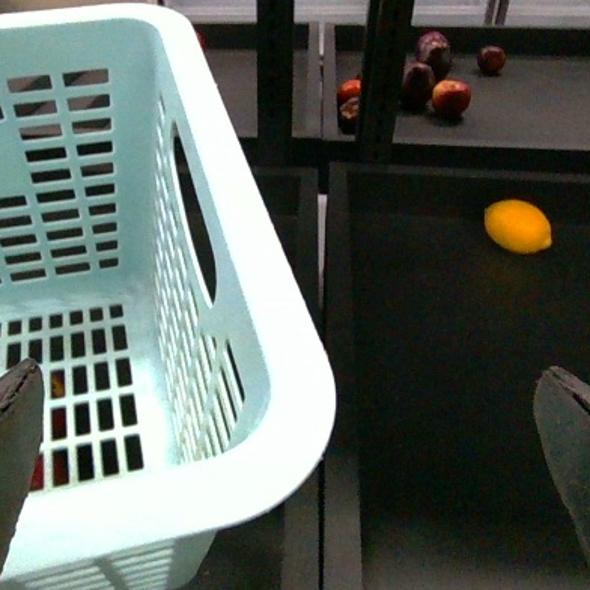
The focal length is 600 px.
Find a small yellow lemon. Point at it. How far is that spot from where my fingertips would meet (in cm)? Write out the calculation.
Where the fingertips would meet: at (286, 385), depth ≈ 10.0 cm
Small yellow lemon: at (518, 226), depth ≈ 79.4 cm
Ahead = object depth - fingertip depth = 79.4 - 10.0 = 69.4 cm
Right of the fingertips ≈ 36.3 cm
Down from the fingertips ≈ -5.5 cm
Straight-line distance = √(ahead² + right² + down²) = √(69.4² + 36.3² + (-5.5)²) = 78.5 cm
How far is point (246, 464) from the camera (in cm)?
14.8
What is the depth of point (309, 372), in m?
0.169
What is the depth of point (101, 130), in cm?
34.7
